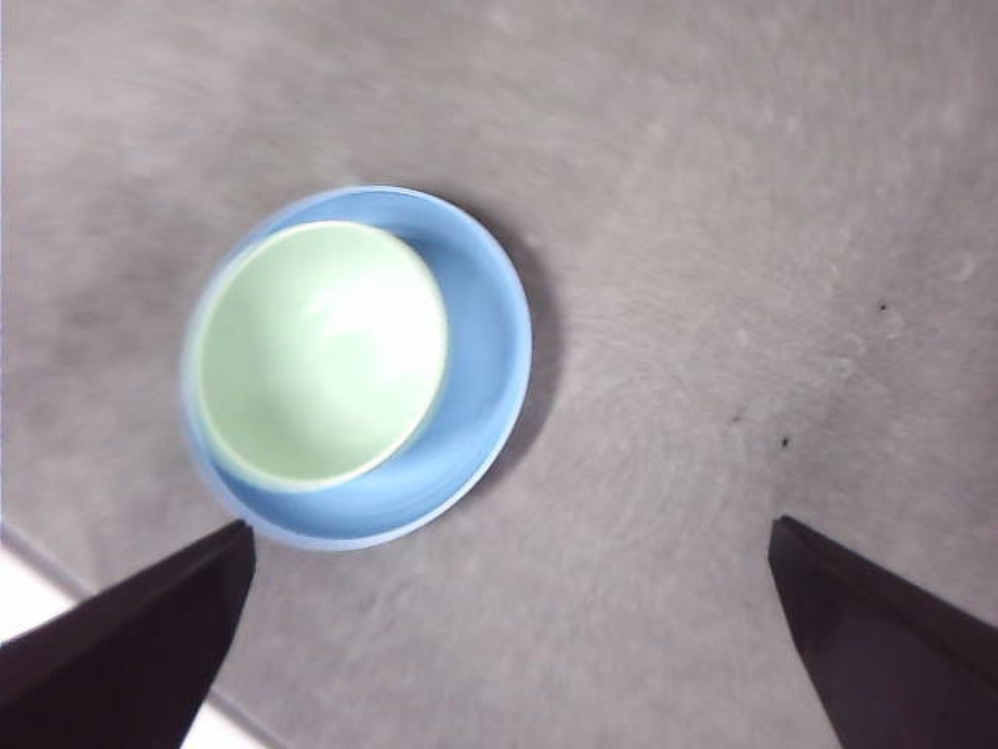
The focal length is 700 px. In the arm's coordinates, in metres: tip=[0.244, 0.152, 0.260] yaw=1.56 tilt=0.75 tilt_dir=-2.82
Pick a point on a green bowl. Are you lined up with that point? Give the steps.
Green bowl: pixel (317, 362)
Spot straight below the gripper: (652, 588)
Error right in the image ≈ -0.174 m
Error up in the image ≈ 0.118 m
Image right, in the arm's axes = (cos(yaw), sin(yaw)) = (cos(1.56), sin(1.56)) = (0.011, 1.000)
Image up, in the arm's axes = (-sin(yaw), cos(yaw)) = (-1.000, 0.011)
Move = error right · image right + error up · image up = -0.174 · (0.011, 1.000) + 0.118 · (-1.000, 0.011) = (-0.120, -0.173) m
Target = tip + move = (0.244, 0.152) + (-0.120, -0.173) = (0.124, -0.021) m
Distance to move = √((-0.120)² + (-0.173)²) = 0.211 m
Lined up (within 0.02 m)? 0.211 ≥ 0.02, so no
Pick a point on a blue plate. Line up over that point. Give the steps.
Blue plate: pixel (385, 503)
Spot straight below the gripper: (652, 588)
Error right in the image ≈ -0.132 m
Error up in the image ≈ 0.041 m
Image right, in the arm's axes = (cos(yaw), sin(yaw)) = (cos(1.56), sin(1.56)) = (0.011, 1.000)
Image up, in the arm's axes = (-sin(yaw), cos(yaw)) = (-1.000, 0.011)
Move = error right · image right + error up · image up = -0.132 · (0.011, 1.000) + 0.041 · (-1.000, 0.011) = (-0.042, -0.132) m
Target = tip + move = (0.244, 0.152) + (-0.042, -0.132) = (0.202, 0.020) m
Distance to move = √((-0.042)² + (-0.132)²) = 0.139 m
Lined up already (within 0.02 m)? 0.139 ≥ 0.02, so no
